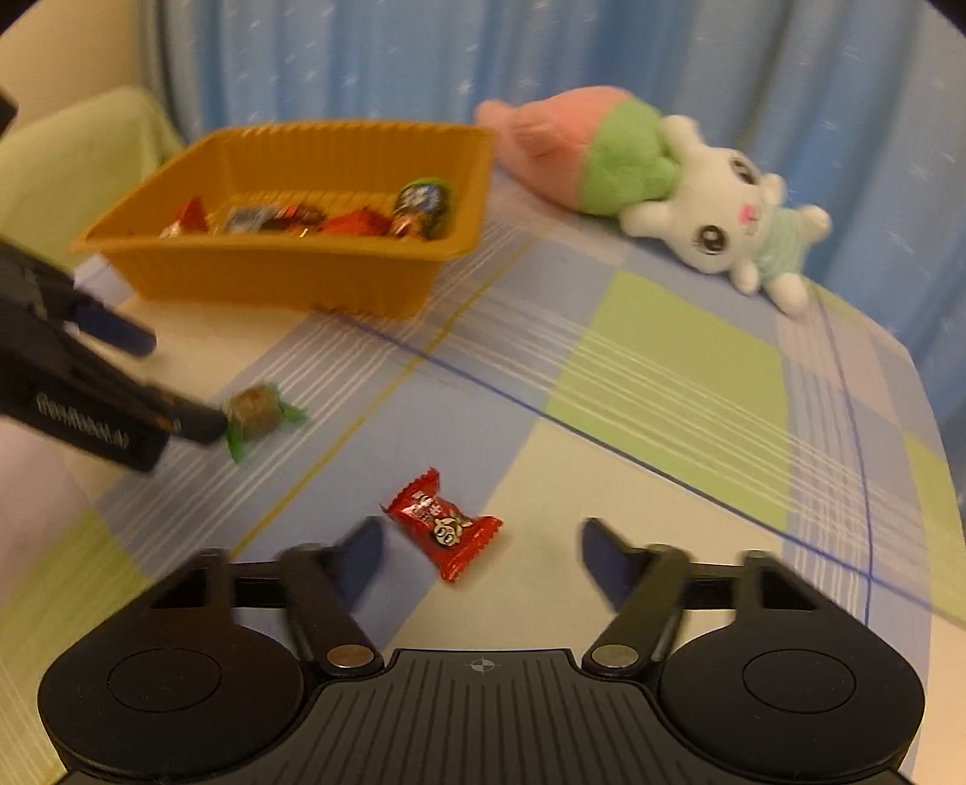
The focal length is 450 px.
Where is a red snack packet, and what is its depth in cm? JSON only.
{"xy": [451, 538], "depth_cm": 16.4}
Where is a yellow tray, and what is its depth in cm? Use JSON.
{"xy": [333, 165], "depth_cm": 33.9}
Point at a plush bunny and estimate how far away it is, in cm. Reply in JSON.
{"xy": [722, 219], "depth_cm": 31.8}
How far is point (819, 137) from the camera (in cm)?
38.7
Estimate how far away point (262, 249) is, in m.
0.21
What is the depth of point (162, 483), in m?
0.17
